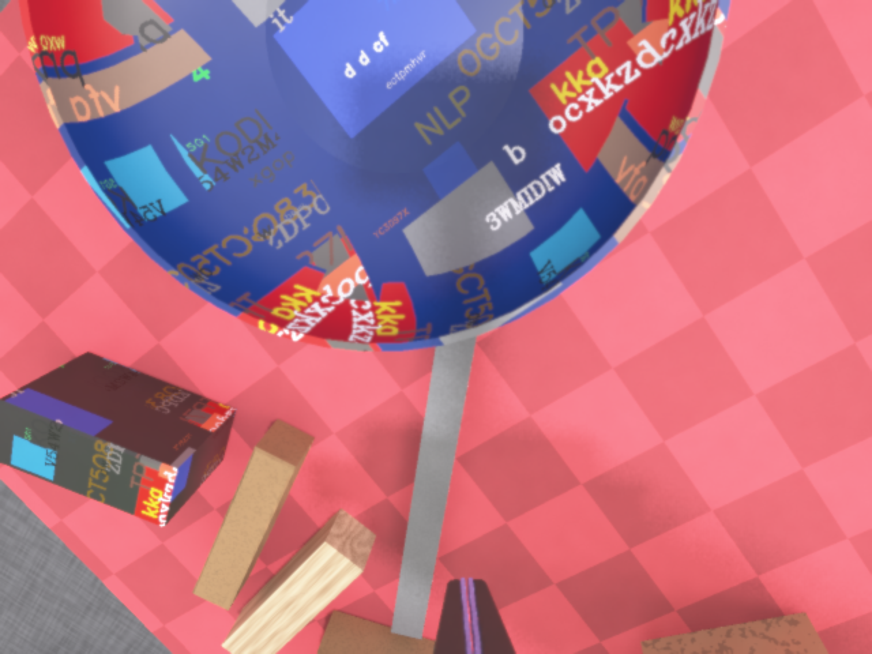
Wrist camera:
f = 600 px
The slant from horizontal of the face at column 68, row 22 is 75 deg.
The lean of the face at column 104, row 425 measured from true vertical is 0 deg.
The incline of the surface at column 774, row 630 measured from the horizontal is 90 deg.
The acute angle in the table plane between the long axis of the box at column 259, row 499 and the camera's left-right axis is 64 deg.
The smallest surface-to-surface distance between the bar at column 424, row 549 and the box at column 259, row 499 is 0.037 m.
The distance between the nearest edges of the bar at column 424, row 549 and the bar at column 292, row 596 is 0.011 m.
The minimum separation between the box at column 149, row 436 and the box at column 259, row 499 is 0.012 m.
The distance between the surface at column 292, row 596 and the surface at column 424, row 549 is 0.049 m.
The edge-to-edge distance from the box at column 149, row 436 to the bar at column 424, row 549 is 0.066 m.
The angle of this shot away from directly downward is 21 deg.
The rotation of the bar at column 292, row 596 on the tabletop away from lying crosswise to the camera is 50 deg.
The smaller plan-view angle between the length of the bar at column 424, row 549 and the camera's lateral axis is 82 deg.
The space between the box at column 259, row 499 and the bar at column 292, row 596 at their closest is 0.008 m.
